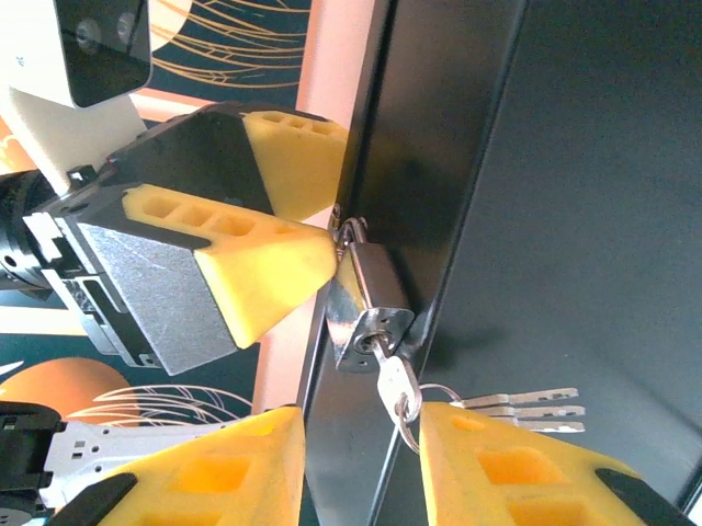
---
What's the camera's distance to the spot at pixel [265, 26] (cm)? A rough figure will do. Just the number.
63
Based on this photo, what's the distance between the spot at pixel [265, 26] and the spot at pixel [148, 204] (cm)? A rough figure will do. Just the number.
60
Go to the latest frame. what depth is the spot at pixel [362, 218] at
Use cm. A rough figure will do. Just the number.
15
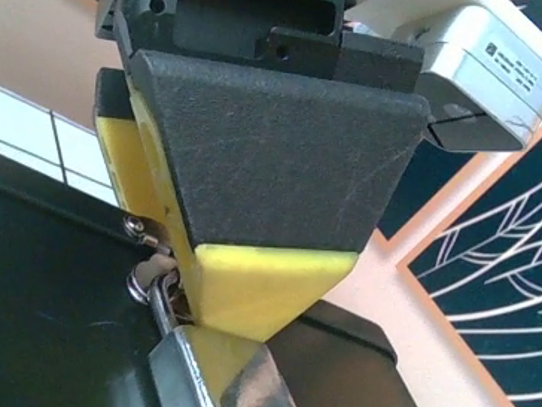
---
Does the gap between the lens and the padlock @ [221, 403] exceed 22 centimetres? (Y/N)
N
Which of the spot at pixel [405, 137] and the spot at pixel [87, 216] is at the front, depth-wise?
spot at pixel [405, 137]
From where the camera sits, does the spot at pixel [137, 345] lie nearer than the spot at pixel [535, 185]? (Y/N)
Y
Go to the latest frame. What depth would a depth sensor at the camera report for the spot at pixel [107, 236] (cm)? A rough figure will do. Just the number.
15
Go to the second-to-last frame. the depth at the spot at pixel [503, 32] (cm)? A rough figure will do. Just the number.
9
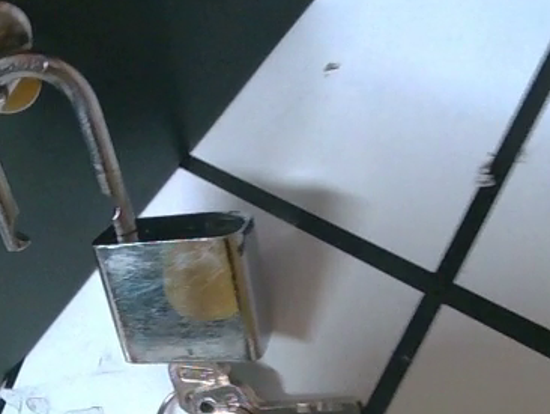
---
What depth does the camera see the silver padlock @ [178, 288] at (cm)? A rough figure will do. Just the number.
11
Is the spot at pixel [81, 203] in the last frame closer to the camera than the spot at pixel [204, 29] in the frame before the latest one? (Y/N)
N
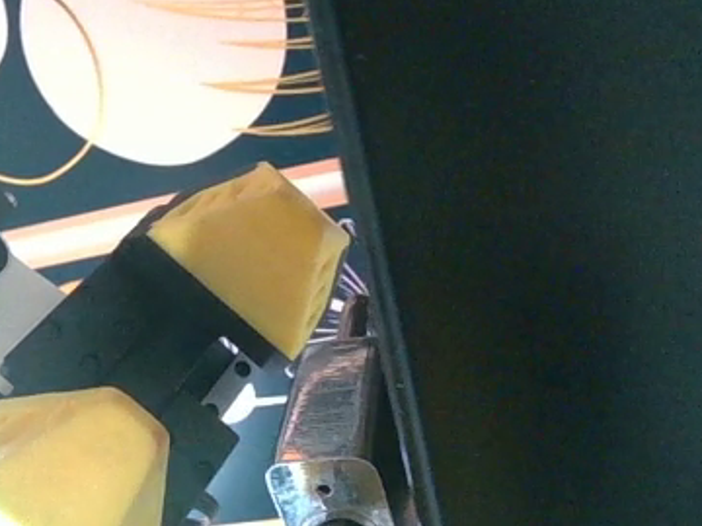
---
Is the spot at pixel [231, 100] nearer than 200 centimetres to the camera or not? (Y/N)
Y
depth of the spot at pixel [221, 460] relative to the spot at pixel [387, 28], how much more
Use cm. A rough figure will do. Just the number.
15
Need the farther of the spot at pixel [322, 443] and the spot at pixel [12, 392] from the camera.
spot at pixel [12, 392]
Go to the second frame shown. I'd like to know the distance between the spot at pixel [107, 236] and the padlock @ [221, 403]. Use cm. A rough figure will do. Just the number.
6
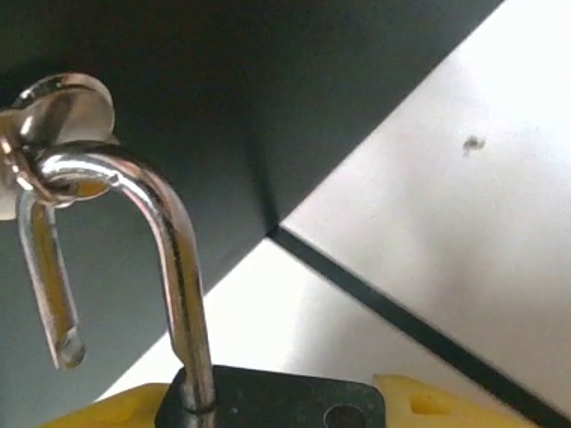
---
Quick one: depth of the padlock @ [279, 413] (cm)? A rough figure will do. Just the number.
7
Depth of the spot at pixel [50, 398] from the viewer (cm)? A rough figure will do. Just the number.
13
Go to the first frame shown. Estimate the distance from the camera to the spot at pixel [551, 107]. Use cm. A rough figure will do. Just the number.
10
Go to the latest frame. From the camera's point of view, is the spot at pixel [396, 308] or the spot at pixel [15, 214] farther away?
spot at pixel [396, 308]
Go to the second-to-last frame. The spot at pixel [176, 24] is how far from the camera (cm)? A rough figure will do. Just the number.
70
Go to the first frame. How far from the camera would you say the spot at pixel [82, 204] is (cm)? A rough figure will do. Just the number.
13
